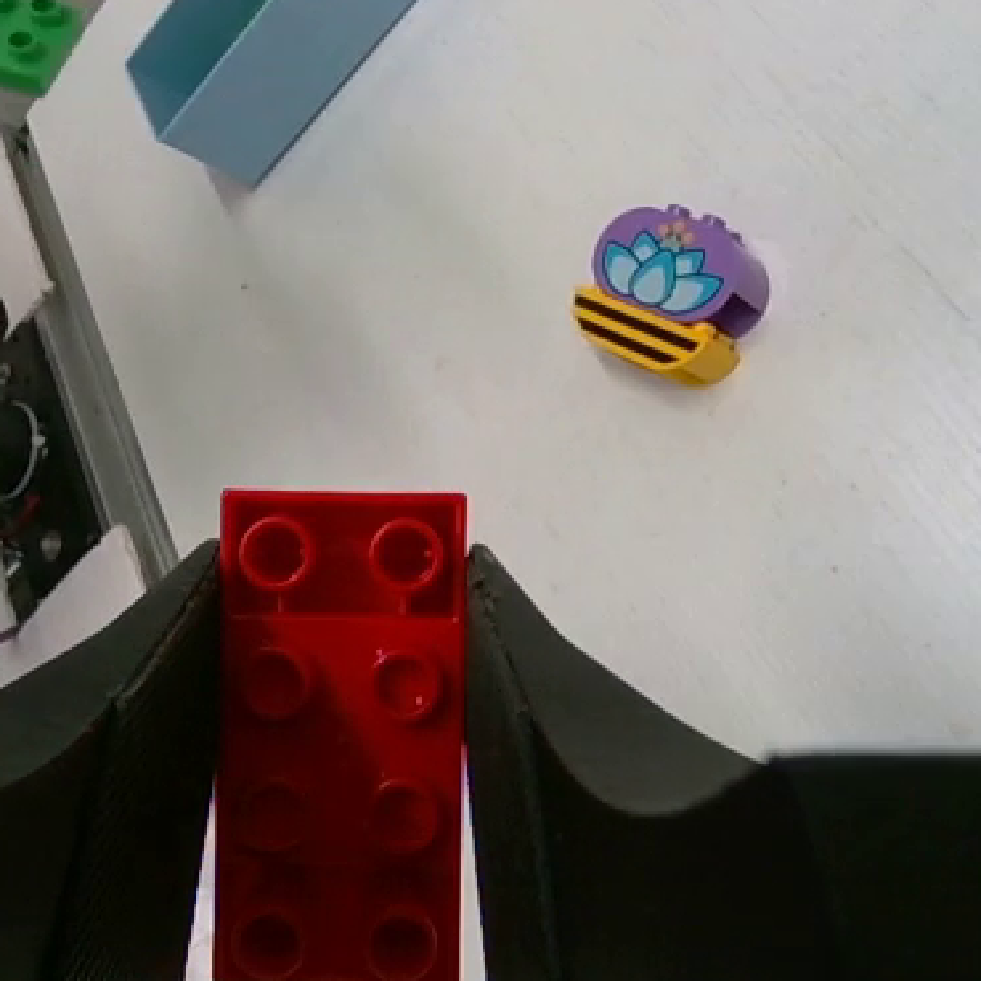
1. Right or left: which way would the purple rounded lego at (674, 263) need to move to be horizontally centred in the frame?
left
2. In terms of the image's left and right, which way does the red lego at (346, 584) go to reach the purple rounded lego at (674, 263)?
right
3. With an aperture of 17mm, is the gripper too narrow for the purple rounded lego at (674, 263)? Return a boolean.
True
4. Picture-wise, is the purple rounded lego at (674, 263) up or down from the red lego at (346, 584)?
up
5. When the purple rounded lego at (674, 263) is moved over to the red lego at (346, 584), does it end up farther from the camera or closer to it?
closer
